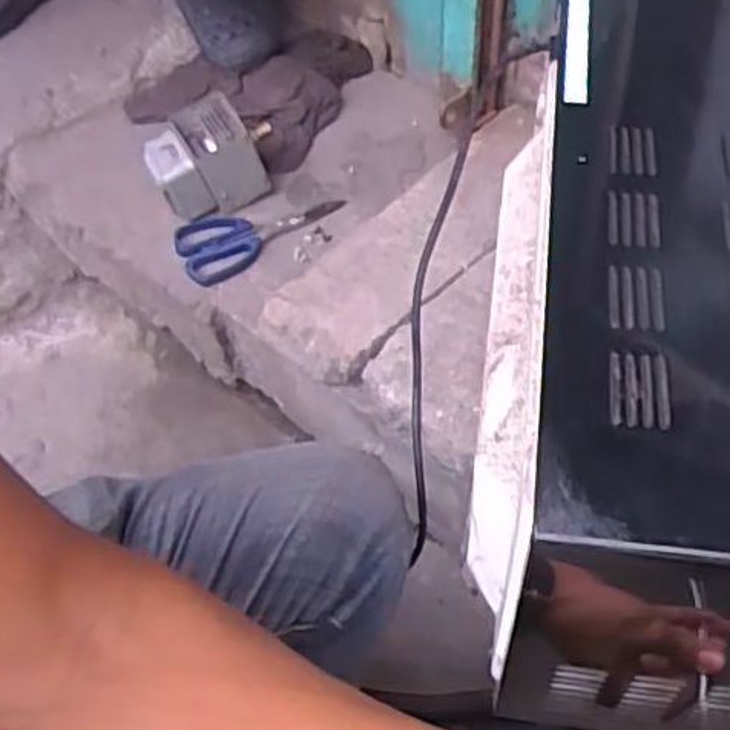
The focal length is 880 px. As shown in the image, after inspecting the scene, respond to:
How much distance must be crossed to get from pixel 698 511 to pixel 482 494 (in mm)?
123

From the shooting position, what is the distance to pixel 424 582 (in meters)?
0.83

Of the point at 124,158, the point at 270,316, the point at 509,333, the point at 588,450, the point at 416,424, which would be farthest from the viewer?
the point at 124,158

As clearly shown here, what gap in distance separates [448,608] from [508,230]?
0.42 metres

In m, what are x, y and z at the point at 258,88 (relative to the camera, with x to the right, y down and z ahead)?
(-0.122, -0.317, 1.015)

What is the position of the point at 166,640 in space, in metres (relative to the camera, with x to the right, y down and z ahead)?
(-0.092, 0.127, 0.410)

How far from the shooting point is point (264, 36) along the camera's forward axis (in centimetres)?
104.1

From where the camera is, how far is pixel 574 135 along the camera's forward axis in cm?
50.0

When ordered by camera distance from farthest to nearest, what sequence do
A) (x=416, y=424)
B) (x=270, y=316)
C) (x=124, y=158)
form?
(x=124, y=158) > (x=270, y=316) > (x=416, y=424)

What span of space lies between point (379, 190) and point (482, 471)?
0.55m

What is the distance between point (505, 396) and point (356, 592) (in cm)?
22.1

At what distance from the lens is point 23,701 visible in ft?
1.23

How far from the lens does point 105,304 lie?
1.05 meters

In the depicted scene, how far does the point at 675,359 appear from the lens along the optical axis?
39.5cm

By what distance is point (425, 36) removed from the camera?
39.30 inches

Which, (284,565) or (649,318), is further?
(284,565)

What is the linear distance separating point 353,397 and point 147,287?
0.28 m

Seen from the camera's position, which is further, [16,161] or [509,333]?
[16,161]

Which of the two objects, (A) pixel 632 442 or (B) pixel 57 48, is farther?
(B) pixel 57 48

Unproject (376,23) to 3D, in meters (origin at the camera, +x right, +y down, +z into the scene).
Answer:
(0.014, -0.402, 1.040)

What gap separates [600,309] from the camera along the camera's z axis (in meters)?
0.42

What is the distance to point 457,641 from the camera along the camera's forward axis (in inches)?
31.92

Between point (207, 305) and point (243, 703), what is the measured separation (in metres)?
0.50
